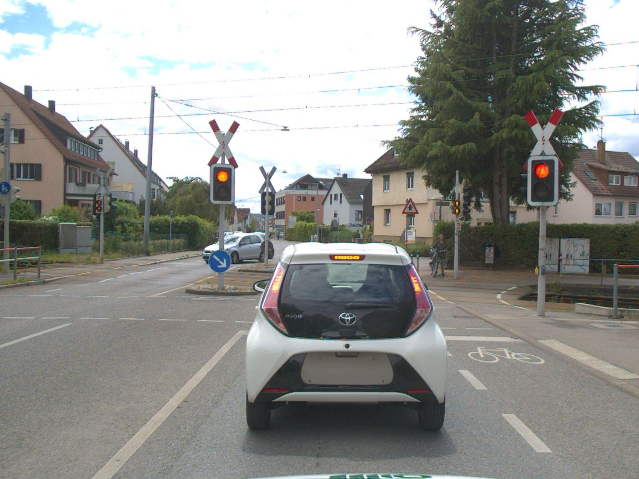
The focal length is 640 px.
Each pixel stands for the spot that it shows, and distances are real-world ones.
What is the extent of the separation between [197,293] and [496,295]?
892 centimetres

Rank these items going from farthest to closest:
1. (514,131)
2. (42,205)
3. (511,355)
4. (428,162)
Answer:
(42,205)
(428,162)
(514,131)
(511,355)

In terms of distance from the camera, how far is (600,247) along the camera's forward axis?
25.8 meters

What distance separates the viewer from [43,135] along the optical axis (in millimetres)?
54174

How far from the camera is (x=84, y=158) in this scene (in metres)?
61.4

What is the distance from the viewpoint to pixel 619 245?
2543 cm

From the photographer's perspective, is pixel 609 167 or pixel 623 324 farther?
pixel 609 167

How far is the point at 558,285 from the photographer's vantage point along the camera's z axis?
22704mm

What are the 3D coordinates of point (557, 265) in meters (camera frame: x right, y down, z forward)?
(9.81, 1.02, 26.17)

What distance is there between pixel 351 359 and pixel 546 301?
14.6 metres

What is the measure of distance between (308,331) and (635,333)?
782 cm

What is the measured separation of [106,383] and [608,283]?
1992 cm

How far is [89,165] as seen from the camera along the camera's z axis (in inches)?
2369

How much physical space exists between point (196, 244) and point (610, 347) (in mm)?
48670

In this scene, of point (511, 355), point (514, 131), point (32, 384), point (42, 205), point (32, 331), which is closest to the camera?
point (32, 384)

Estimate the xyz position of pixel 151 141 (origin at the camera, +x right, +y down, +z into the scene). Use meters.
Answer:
(-10.35, -5.79, 40.38)

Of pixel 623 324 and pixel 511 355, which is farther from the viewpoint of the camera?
pixel 623 324

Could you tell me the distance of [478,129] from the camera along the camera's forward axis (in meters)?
29.5

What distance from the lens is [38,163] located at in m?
54.1

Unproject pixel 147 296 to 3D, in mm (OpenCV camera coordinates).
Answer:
(-4323, 1369, 16473)

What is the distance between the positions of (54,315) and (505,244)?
20.0 m

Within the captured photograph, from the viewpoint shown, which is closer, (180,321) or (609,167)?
(180,321)

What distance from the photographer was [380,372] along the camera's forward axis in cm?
509
